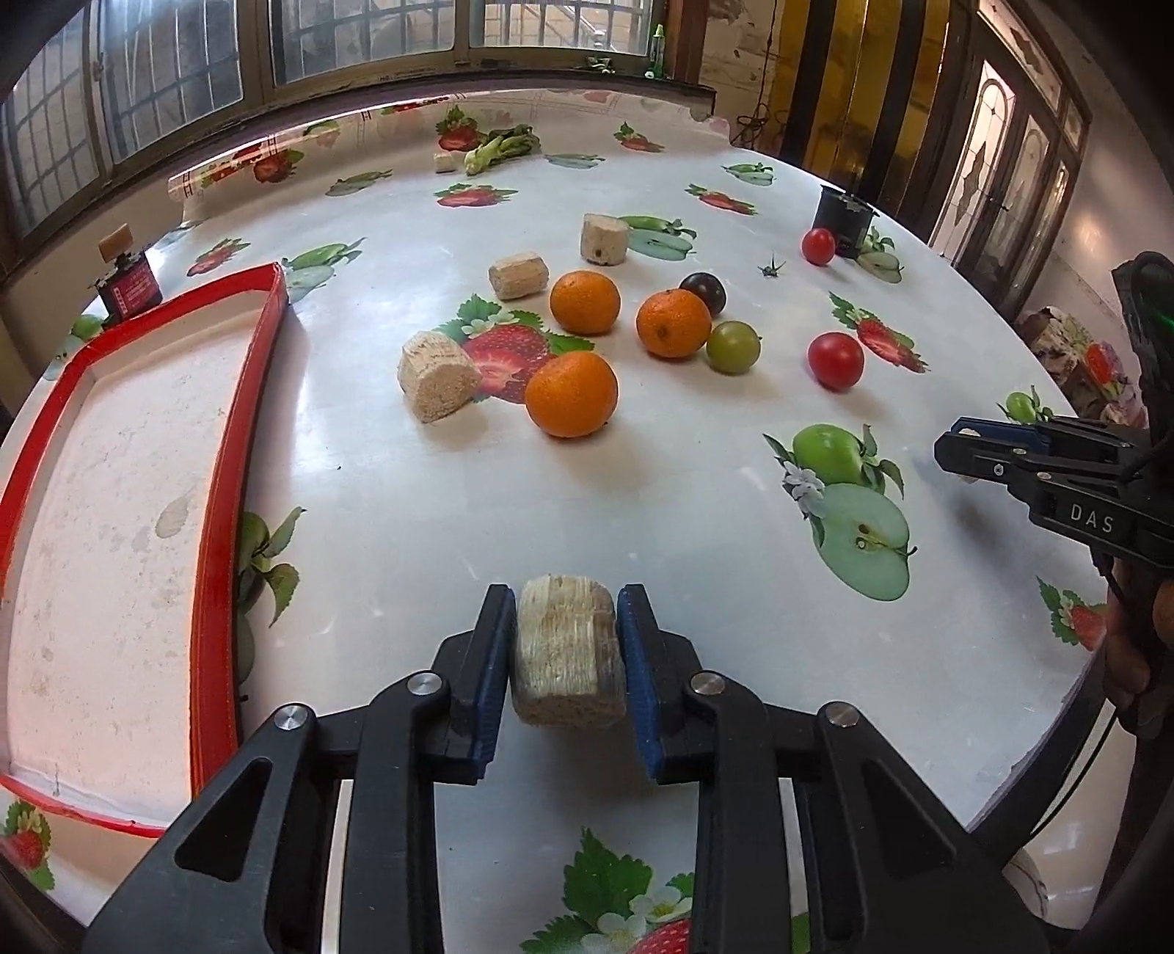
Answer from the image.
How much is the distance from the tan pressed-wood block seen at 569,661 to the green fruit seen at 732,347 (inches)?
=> Roughly 6.6 inches.
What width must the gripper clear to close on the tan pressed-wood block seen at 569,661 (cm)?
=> I'd put it at 2.5 centimeters.
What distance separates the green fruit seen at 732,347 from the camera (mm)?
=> The camera is 200 millimeters from the green fruit seen at 732,347.
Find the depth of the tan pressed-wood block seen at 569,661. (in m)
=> I'd say 0.096 meters.
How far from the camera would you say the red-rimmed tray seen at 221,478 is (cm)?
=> The camera is 12.8 centimeters from the red-rimmed tray seen at 221,478.
